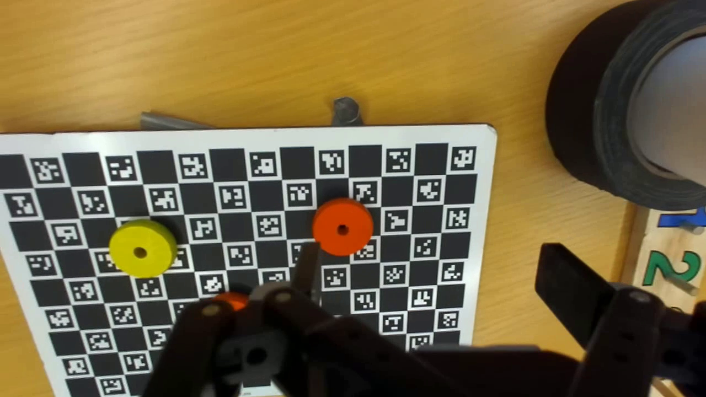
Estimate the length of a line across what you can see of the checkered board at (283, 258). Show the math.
Actual span ≈ 29.8 cm
Endpoints: (7, 267), (482, 252)
Span in pixels = √((482 − 7)² + (267 − 252)²) = 475 px
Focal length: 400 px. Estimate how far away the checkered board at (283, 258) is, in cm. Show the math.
Depth = focal length × actual span / span in pixels = 400 × 29.8 / 475 = 25.1 cm
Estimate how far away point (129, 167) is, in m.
0.231
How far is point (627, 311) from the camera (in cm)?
10.6
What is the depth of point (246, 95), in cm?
24.3
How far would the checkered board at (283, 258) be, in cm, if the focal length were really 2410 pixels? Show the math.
Depth = focal length × actual span / span in pixels = 2410 × 29.8 / 475 = 151.2 cm
